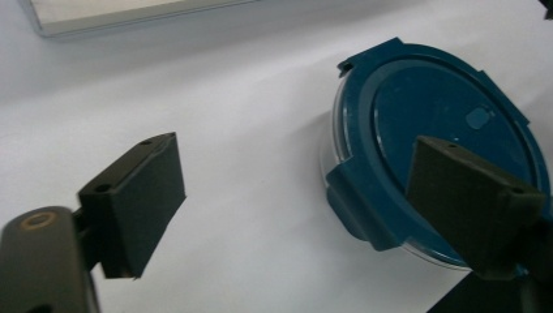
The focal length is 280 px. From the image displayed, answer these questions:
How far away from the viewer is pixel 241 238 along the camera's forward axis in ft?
0.598

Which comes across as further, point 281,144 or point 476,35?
point 476,35

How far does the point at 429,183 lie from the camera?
0.090 metres

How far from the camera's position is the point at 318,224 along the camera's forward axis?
0.200 meters

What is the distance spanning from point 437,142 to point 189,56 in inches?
7.72

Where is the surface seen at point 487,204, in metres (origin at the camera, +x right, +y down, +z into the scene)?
(0.053, 0.012, 0.071)

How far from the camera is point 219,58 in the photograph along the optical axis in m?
0.232

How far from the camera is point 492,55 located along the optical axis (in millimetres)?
341

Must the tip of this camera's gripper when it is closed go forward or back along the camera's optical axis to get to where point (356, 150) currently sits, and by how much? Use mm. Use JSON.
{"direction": "forward", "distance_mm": 40}

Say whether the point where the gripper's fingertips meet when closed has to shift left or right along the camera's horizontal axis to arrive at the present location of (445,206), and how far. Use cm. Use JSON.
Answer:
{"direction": "right", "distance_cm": 4.6}

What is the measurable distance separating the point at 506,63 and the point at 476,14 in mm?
78

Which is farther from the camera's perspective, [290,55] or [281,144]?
[290,55]

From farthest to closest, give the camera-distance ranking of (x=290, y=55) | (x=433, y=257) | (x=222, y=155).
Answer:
1. (x=290, y=55)
2. (x=222, y=155)
3. (x=433, y=257)

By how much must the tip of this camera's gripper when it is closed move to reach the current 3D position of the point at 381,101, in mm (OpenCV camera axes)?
(57, -28, 58)

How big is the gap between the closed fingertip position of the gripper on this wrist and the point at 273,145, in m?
0.108

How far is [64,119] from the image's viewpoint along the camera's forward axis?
7.14 inches

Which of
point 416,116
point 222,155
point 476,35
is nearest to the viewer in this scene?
point 416,116

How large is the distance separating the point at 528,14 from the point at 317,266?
48.0cm

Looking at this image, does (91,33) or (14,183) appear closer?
(14,183)

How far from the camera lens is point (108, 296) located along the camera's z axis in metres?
0.151

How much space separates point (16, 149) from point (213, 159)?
0.115 meters

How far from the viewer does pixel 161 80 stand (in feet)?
0.691

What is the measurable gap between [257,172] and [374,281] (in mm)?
111

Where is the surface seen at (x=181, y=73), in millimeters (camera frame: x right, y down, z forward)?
(-73, -64, 218)

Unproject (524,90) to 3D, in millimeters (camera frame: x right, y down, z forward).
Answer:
(292, -78, 330)

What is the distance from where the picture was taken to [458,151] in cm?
8.4

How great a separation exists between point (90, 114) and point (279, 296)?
0.560 ft
